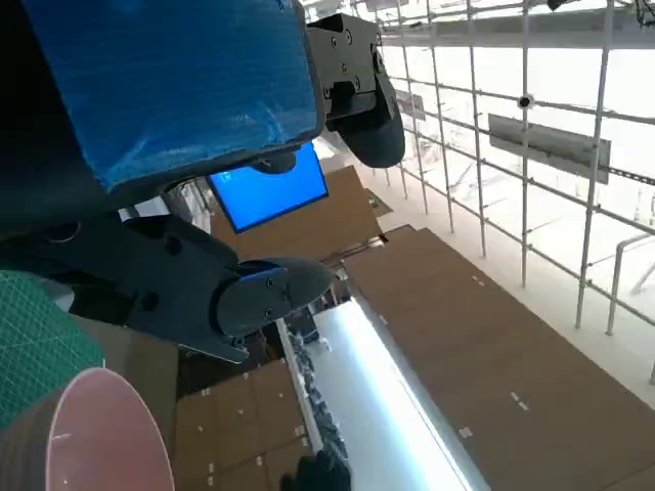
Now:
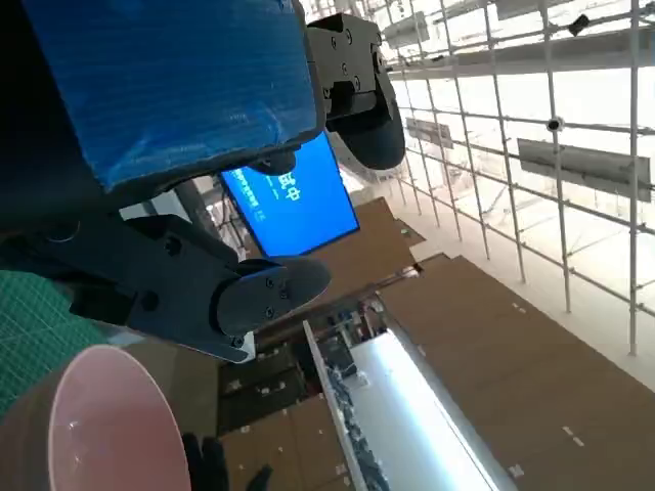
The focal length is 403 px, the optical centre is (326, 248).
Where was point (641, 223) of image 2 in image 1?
[597, 204]
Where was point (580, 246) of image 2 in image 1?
[540, 223]
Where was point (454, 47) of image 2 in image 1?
[433, 14]
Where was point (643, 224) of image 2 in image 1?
[598, 205]
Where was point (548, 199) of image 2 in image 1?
[513, 176]
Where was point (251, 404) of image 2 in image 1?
[212, 367]
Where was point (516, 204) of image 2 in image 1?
[482, 179]
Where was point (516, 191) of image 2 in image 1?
[483, 167]
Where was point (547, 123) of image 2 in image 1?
[518, 100]
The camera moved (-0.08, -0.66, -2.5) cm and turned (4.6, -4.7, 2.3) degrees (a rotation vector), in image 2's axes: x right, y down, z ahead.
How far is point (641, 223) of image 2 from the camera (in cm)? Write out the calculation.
In image 1: (597, 204)
Lens distortion: small
Without the rotation = (597, 204) rotated by (-4.6, 4.7, -2.3) degrees = (644, 223)
Shift in x = 644 - 641 = 3 px, too small to triangulate
Estimated depth: about 253.7 cm
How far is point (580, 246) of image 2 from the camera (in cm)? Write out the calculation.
In image 1: (540, 223)
Lens distortion: small
Without the rotation = (540, 223) rotated by (-4.6, 4.7, -2.3) degrees = (583, 245)
Shift in x = 583 - 580 = 3 px, too small to triangulate
Estimated depth: about 305.2 cm
